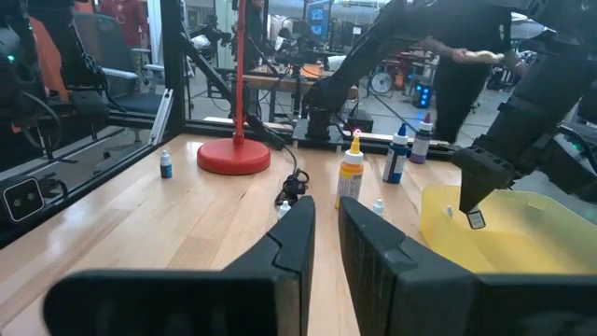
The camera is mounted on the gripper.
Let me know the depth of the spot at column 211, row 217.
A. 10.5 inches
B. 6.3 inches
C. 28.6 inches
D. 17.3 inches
D
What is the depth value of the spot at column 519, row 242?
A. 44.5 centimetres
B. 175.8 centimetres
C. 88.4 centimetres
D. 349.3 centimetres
A
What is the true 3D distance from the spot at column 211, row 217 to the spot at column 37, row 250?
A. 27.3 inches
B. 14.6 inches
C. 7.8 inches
C
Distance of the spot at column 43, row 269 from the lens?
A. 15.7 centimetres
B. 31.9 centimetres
B
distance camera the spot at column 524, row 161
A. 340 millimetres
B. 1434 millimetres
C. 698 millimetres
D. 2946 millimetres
A
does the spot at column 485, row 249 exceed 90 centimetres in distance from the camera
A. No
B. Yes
A
